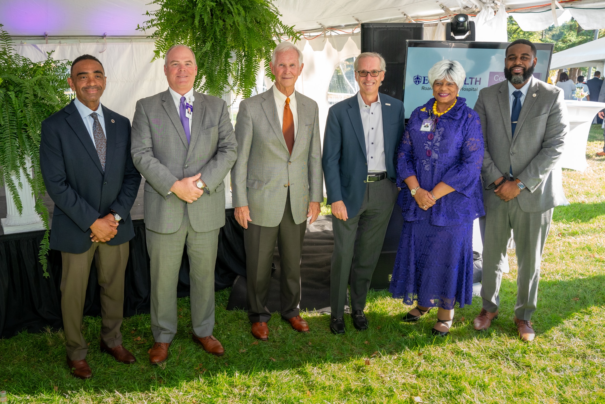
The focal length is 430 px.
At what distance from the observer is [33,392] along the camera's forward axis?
269 centimetres

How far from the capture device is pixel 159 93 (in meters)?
2.77

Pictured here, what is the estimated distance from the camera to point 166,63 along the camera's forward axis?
2801 millimetres

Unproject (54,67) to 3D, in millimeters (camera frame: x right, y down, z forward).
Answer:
(-1698, -921, 2969)

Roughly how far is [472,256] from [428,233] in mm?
363

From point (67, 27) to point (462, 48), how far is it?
5.64 meters

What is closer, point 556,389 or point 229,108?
point 556,389

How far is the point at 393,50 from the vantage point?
4.16m

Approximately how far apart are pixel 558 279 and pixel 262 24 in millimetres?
3739

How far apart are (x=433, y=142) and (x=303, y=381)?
184 centimetres

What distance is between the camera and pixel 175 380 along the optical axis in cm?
281

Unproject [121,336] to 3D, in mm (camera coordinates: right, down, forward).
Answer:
(-1287, 958, 3088)

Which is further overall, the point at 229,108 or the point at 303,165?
the point at 229,108

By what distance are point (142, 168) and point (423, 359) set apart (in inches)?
90.4

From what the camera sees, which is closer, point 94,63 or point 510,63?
point 94,63

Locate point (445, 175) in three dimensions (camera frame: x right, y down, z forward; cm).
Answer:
(99, -19, 301)

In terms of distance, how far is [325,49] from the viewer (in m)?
6.80

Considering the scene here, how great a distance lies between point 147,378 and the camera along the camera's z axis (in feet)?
9.26

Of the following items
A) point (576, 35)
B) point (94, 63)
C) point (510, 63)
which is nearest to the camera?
point (94, 63)

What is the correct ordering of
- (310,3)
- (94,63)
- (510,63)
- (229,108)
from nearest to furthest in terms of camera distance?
(94,63) → (510,63) → (229,108) → (310,3)

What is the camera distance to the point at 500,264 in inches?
133

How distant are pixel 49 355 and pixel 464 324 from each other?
3.14 metres

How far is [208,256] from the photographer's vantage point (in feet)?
9.91
